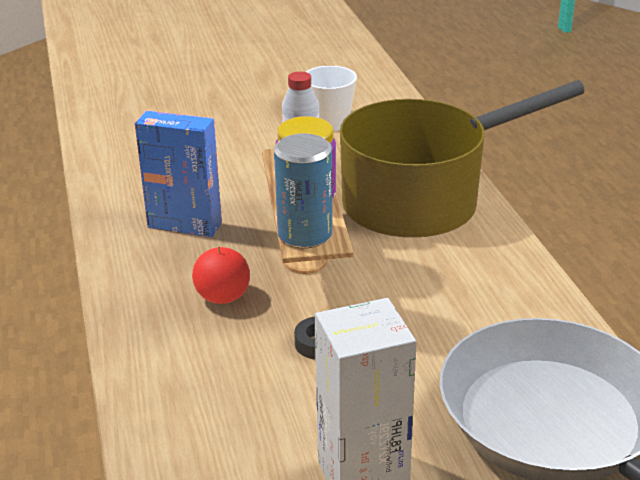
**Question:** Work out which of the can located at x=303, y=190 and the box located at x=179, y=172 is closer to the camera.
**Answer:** The can.

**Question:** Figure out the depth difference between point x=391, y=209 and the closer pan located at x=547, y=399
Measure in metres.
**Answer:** 0.26 meters.

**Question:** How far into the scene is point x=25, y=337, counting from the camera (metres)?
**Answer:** 2.69 meters.

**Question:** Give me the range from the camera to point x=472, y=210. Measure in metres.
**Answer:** 1.48 meters.

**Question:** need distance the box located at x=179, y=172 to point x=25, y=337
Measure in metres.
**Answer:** 1.44 meters.

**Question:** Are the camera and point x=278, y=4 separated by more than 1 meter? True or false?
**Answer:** True.

